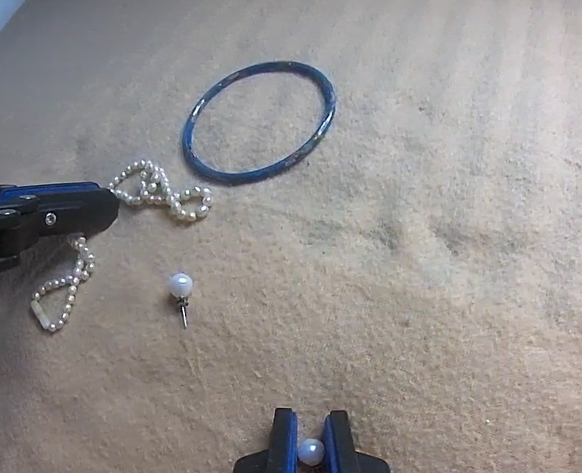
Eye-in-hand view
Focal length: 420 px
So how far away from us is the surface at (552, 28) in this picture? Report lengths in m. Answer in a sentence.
That's 0.18 m.

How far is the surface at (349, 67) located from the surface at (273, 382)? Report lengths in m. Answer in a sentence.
They're about 0.14 m apart.

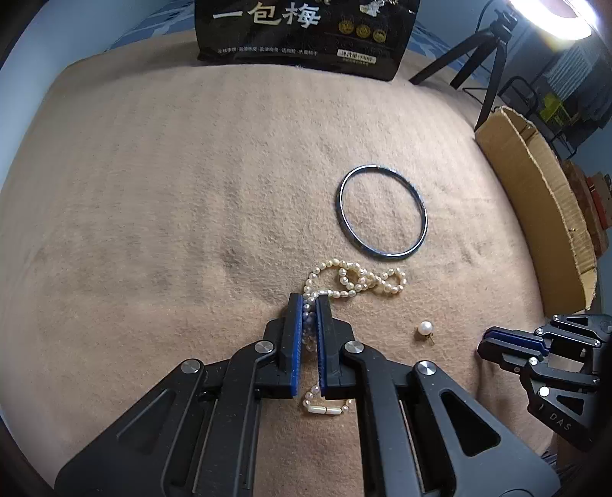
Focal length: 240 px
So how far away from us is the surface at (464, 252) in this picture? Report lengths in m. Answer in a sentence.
That's 0.16 m.

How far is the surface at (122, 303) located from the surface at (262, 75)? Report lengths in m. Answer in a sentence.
They're about 0.23 m apart.

